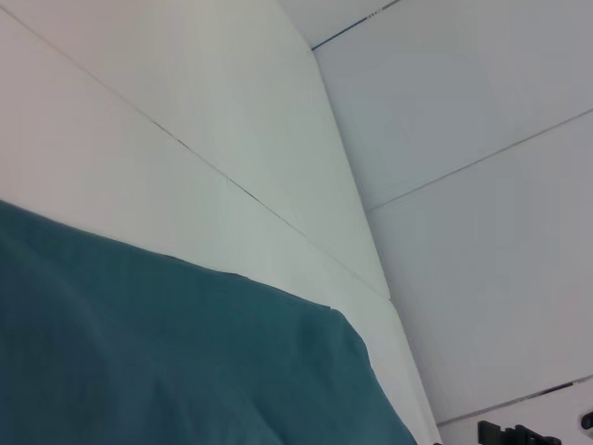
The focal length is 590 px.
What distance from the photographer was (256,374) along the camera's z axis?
1.456 ft

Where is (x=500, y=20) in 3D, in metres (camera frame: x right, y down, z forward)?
(0.367, -0.364, 1.092)

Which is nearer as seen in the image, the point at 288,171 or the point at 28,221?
the point at 28,221

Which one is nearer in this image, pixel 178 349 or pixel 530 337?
pixel 178 349

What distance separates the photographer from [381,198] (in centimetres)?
110.4

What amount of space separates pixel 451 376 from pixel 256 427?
0.620 metres

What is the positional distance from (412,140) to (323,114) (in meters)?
0.171

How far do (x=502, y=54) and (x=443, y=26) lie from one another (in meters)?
0.132

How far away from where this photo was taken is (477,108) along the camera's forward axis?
3.504 feet

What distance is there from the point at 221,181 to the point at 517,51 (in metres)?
0.730

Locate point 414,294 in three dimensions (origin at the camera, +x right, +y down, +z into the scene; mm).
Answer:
(200, 122, 1015)

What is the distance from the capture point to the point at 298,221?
716mm

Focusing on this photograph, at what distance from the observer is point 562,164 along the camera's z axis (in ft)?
3.192

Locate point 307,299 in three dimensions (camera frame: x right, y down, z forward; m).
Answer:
(0.012, 0.081, 0.628)

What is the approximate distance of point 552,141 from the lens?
0.991m

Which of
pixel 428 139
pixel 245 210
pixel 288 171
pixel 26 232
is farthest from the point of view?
pixel 428 139

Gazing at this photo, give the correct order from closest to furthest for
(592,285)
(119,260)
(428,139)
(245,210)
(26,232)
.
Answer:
1. (26,232)
2. (119,260)
3. (245,210)
4. (592,285)
5. (428,139)

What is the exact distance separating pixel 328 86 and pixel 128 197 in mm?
893

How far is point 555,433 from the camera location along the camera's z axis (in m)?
0.857

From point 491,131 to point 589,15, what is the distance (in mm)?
247

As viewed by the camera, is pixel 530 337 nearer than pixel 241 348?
No

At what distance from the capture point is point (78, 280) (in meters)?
0.298

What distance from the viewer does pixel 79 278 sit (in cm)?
29.9
